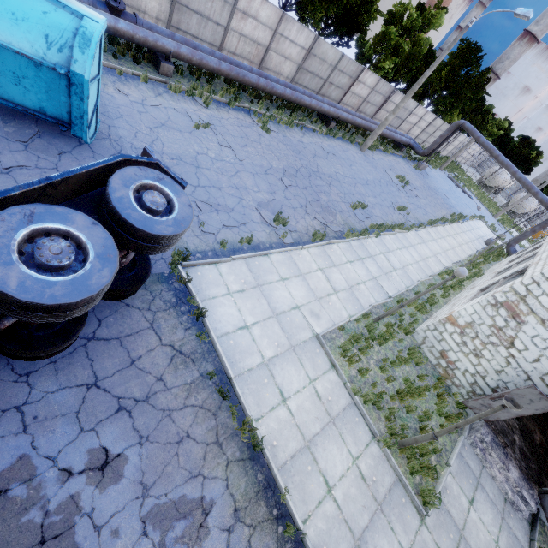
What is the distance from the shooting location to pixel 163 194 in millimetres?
4480

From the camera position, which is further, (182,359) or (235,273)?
(235,273)

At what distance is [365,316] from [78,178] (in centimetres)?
882

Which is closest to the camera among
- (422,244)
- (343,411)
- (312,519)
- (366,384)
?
(312,519)

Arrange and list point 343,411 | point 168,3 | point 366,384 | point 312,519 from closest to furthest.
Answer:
point 312,519 → point 343,411 → point 366,384 → point 168,3

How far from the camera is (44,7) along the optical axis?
5.60 m

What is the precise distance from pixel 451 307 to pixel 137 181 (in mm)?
12265

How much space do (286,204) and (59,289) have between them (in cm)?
945

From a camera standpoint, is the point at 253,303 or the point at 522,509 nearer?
the point at 253,303

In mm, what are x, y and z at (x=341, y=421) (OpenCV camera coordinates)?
(1713, 3765, 6984)

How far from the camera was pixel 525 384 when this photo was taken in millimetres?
8586

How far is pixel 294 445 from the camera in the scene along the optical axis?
6.04 meters

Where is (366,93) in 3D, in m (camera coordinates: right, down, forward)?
(8.00, -15.52, 23.59)

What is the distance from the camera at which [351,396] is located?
7562 millimetres

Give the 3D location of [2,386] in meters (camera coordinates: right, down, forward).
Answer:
(-4.17, 1.73, 4.20)

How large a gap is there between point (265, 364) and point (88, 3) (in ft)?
45.3

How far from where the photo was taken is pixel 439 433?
21.1ft

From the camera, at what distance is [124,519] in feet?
13.5

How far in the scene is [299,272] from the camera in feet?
30.8

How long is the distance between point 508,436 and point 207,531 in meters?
10.9

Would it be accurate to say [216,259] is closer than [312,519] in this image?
No

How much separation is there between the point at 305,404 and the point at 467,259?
19623mm

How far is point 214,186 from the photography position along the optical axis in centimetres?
959
